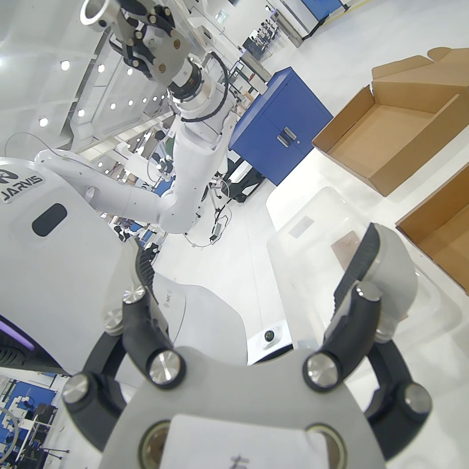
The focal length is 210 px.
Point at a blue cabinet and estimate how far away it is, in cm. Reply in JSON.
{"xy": [279, 120], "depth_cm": 145.0}
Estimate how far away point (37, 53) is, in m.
2.994
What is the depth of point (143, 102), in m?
5.865
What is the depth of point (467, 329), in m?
0.242
